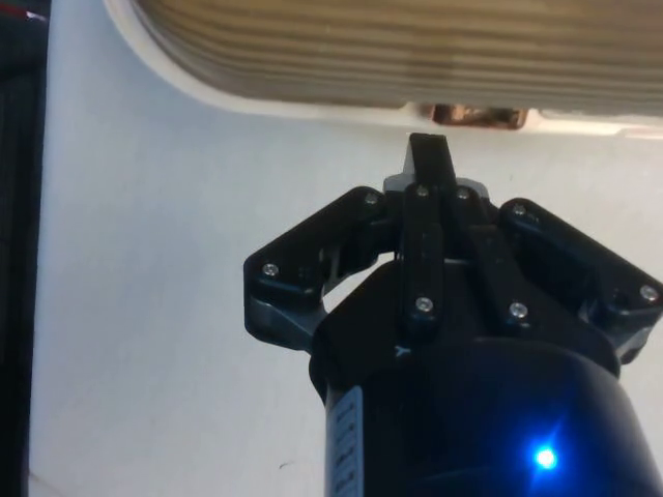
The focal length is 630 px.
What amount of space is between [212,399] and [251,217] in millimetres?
168

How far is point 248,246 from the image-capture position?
0.49 metres

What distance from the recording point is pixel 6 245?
1141 millimetres

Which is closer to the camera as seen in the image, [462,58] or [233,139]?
[462,58]

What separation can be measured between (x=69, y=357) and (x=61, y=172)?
0.516ft

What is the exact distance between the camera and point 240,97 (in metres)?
0.30

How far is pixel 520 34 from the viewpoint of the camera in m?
0.21

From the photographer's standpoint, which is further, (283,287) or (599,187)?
(599,187)

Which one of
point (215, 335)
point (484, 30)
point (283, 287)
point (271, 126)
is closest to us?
point (283, 287)

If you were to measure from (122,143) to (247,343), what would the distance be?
183mm

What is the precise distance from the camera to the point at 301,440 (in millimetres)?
556

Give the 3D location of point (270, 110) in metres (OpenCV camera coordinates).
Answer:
(-0.030, -0.073, 0.307)

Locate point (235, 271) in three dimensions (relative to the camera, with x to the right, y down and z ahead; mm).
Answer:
(-77, 10, 494)

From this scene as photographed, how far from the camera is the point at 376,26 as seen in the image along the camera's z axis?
8.31 inches

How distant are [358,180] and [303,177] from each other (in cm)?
4.1

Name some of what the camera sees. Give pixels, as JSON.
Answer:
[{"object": "handle", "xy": [477, 115]}]

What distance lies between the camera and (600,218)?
47.6cm

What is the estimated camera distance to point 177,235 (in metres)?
0.48
